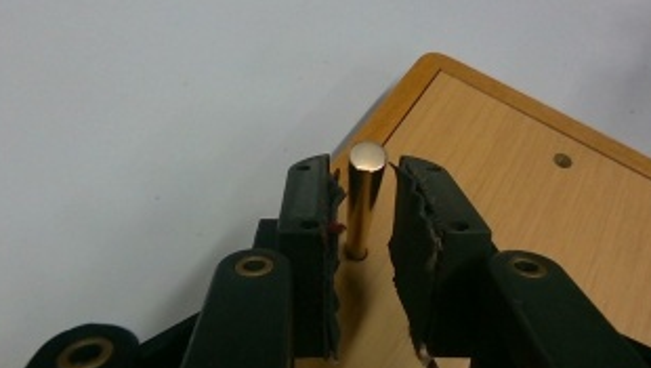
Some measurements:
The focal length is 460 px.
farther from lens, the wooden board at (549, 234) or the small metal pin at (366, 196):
The wooden board
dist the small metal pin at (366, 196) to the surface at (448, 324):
1.1in
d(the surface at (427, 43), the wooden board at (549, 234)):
4.1in
